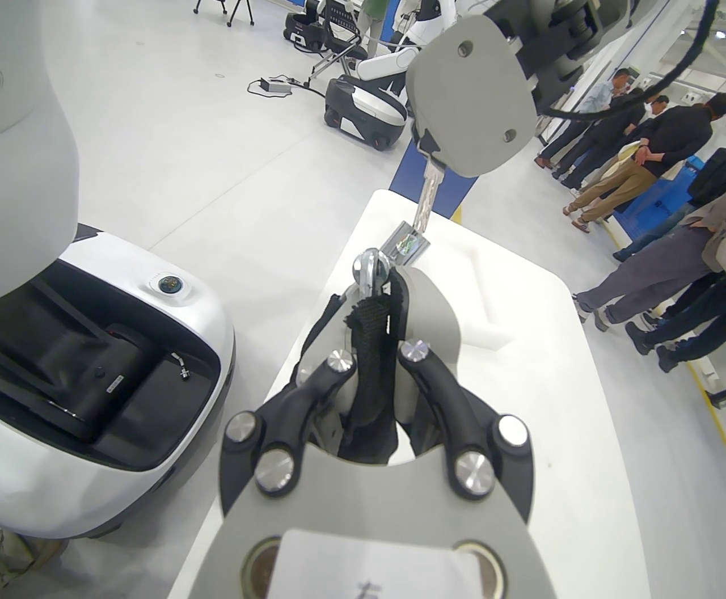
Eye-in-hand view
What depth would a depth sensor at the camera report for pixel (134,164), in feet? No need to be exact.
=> 4
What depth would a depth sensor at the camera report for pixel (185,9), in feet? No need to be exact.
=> 10
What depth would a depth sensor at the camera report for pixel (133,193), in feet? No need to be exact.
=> 4
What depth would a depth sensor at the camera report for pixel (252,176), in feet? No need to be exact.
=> 5
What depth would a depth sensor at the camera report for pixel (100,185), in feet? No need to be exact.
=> 4
